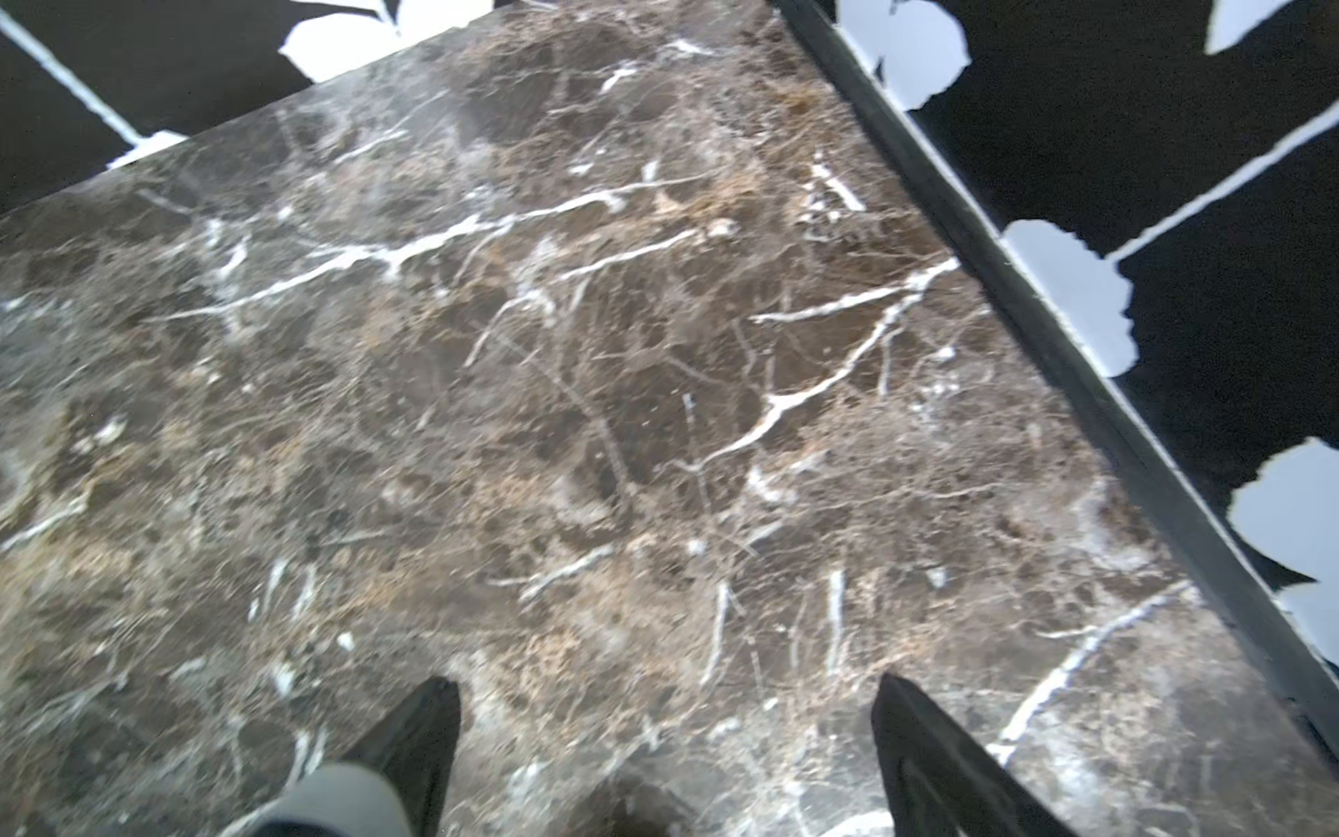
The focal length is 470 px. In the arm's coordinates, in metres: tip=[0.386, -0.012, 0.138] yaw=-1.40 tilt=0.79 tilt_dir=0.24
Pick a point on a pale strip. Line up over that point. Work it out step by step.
Pale strip: pixel (328, 798)
Going straight down, the gripper lands at: (682, 644)
Error right in the picture ≈ -0.043 m
Error up in the picture ≈ -0.007 m
Picture right, in the arm's axes = (cos(yaw), sin(yaw)) = (cos(-1.40), sin(-1.40)) = (0.170, -0.985)
Picture up, in the arm's axes = (-sin(yaw), cos(yaw)) = (0.985, 0.170)
Move = error right · picture right + error up · picture up = -0.043 · (0.170, -0.985) + (-0.007) · (0.985, 0.170) = (-0.014, 0.041) m
Goal = tip + move = (0.386, -0.012) + (-0.014, 0.041) = (0.372, 0.029) m
Length of the move = √((-0.014)² + 0.041²) = 0.043 m
Already lined up (within 0.02 m)? 0.043 ≥ 0.02, so no
